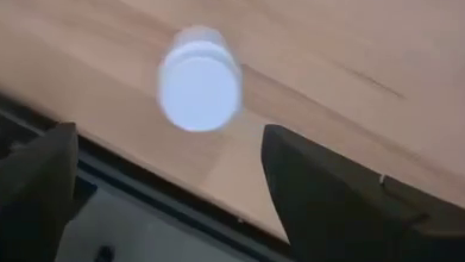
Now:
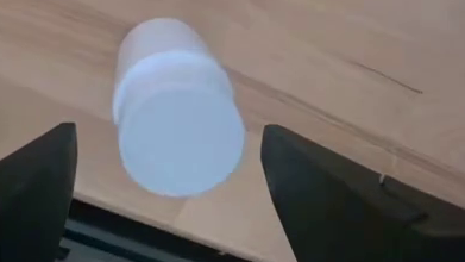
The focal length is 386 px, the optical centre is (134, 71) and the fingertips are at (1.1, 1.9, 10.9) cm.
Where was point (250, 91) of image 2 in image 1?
[261, 83]
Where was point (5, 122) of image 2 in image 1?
[80, 94]
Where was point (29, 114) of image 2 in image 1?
[97, 89]
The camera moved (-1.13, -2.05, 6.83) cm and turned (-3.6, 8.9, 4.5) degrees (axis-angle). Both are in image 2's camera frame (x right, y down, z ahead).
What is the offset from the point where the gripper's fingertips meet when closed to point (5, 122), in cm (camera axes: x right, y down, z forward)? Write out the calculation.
In image 1: (80, 94)
Lens distortion: small
Without the rotation = (80, 94) rotated by (3.6, -8.9, -4.5) degrees = (18, 77)
Parallax in y = 77 - 122 = -45 px
Pixels from centre = 77 - 71 = 6 px
Depth = (focal length * move down - pixels from centre * move ahead) / parallax = (386 * (-2.05) - 6 * 6.83) / (-45) = (-791.3 - 40.98) / (-45) = -832.28 / (-45) = 18.5 cm
Right of the camera = (x - centre x) * depth / focal length = (5 - 134) * 18.5 / 386 = -6.2 cm
Down from the camera = (y - centre y) * depth / focal length = (122 - 71) * 18.5 / 386 = 2.4 cm
From the fingertips = (right, down, depth) - fingertips = (-6.2, 2.4, 18.5) - (1.1, 1.9, 10.9) = (-7.3, 0.5, 7.6) cm
Would the fingertips close on that exact spot? no
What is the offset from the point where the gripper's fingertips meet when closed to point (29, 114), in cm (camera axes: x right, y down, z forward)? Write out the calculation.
In image 1: (97, 89)
Lens distortion: small
Without the rotation = (97, 89) rotated by (3.6, -8.9, -4.5) degrees = (36, 70)
Parallax in y = 70 - 114 = -44 px
Pixels from centre = 70 - 71 = -1 px
Depth = (focal length * move down - pixels from centre * move ahead) / parallax = (386 * (-2.05) - (-1) * 6.83) / (-44) = (-791.3 - (-6.83)) / (-44) = -784.47 / (-44) = 17.8 cm
Right of the camera = (x - centre x) * depth / focal length = (29 - 134) * 17.8 / 386 = -4.8 cm
Down from the camera = (y - centre y) * depth / focal length = (114 - 71) * 17.8 / 386 = 2.0 cm
From the fingertips = (right, down, depth) - fingertips = (-4.8, 2.0, 17.8) - (1.1, 1.9, 10.9) = (-5.9, 0.1, 6.9) cm
Would the fingertips close on that exact spot? no
